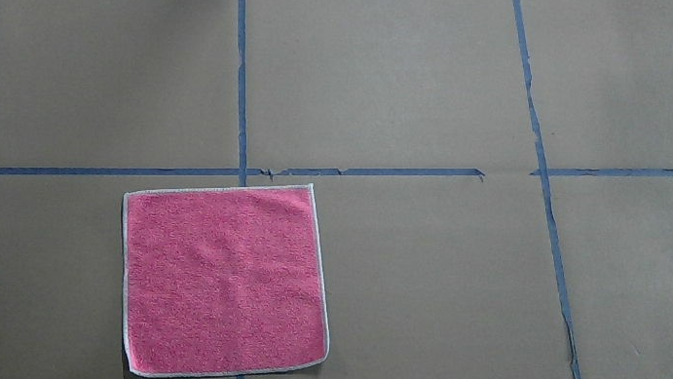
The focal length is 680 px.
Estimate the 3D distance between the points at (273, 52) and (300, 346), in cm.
42.7
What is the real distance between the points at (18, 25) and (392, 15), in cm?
53.8
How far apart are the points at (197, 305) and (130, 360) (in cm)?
10.1
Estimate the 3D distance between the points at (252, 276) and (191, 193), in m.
0.138
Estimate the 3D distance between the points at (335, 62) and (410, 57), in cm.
10.8
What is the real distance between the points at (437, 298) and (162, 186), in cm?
37.7
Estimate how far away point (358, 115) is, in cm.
92.9
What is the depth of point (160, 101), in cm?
93.3
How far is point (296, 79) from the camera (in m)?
0.948
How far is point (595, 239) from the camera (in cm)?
86.5
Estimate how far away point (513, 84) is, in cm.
94.5
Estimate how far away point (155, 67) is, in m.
0.953
